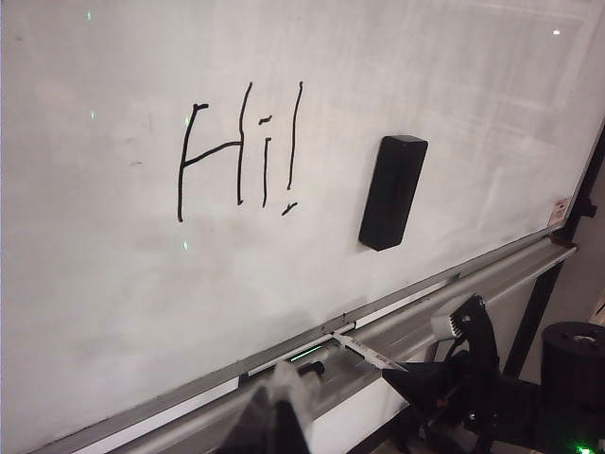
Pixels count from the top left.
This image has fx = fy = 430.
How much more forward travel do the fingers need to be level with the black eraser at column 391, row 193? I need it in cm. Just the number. 34.7
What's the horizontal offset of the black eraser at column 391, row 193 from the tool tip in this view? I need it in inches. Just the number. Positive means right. 3.6
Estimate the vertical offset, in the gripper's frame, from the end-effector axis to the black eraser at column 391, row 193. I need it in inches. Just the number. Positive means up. -4.2
